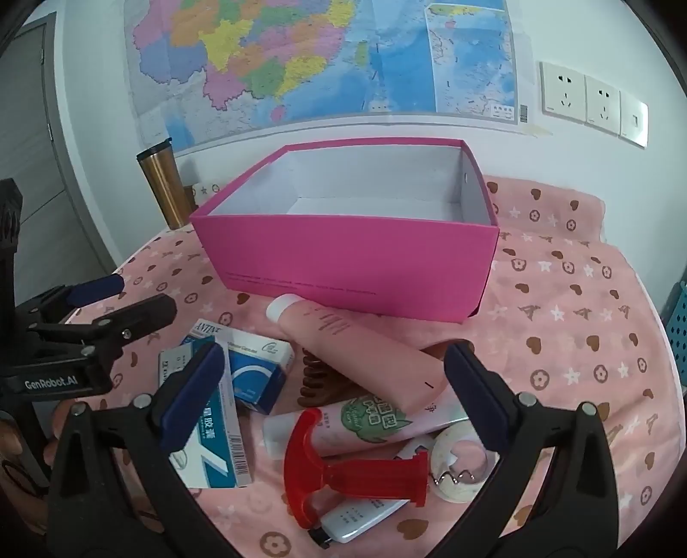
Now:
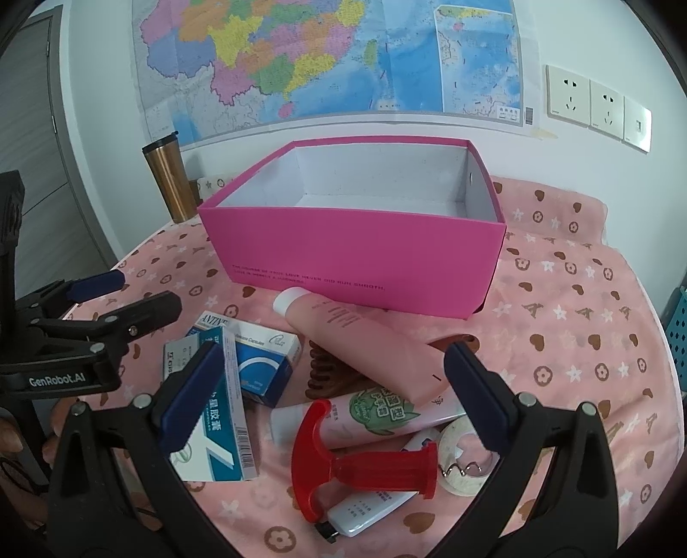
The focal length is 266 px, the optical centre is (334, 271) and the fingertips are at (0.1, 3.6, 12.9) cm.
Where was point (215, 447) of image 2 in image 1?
[209, 455]
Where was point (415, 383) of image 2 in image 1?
[407, 390]
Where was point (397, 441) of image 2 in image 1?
[389, 449]
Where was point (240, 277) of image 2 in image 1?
[234, 284]
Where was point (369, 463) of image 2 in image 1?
[361, 470]
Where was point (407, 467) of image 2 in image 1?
[399, 475]
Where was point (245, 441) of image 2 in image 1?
[239, 448]
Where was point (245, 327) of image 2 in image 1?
[239, 335]
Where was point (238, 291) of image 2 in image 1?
[232, 298]
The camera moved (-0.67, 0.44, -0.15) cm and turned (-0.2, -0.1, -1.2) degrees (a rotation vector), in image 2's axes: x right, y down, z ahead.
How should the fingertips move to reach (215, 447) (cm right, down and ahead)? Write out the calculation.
Match in image 1: (209, 455)
Lens distortion: too large to triangulate
Depth by eye ≈ 12.7 cm
Right of the camera ≈ -7.5 cm
Down from the camera ≈ 11.1 cm
From the fingertips = (right, down, depth) - fingertips = (-7.5, 11.1, 12.7) - (0.1, 3.6, 12.9) = (-7.6, 7.5, -0.2) cm
Would the fingertips close on that exact spot? no
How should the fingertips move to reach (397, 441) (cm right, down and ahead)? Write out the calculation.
Match in image 1: (389, 449)
Lens distortion: large, but it mostly cancels out here
With the camera's turn undone = (389, 449) rotated by (0.2, 0.1, 1.2) degrees = (386, 449)
Disparity in x = 386 - 397 = -11 px
Pixels from centre = 386 - 334 = 52 px
Depth = (focal length · move right - pixels from centre · move ahead) / disparity = (266 · (-0.67) - 52 · (-0.15)) / (-11) = (-178.22 - (-7.8)) / (-11) = -170.42 / (-11) = 15.5 cm
Right of the camera ≈ 4.5 cm
Down from the camera ≈ 12.0 cm
From the fingertips = (right, down, depth) - fingertips = (4.5, 12.0, 15.5) - (0.1, 3.6, 12.9) = (4.4, 8.4, 2.6) cm
Would the fingertips close on that exact spot? no
